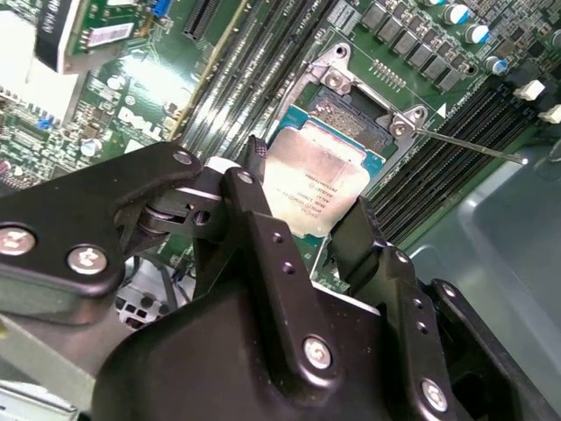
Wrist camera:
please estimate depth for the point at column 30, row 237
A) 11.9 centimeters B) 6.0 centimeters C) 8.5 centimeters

B

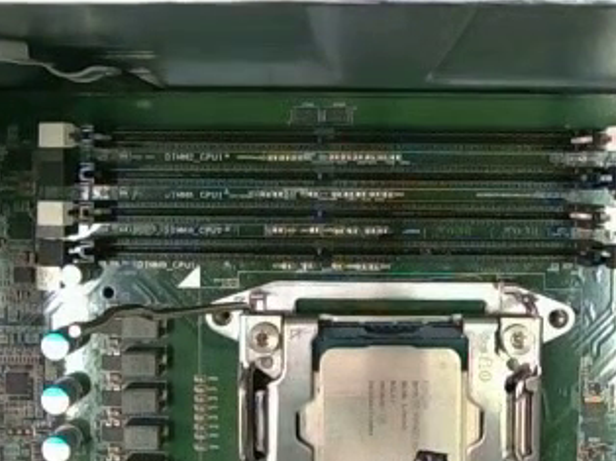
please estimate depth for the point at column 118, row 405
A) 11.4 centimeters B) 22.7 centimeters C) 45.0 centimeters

B

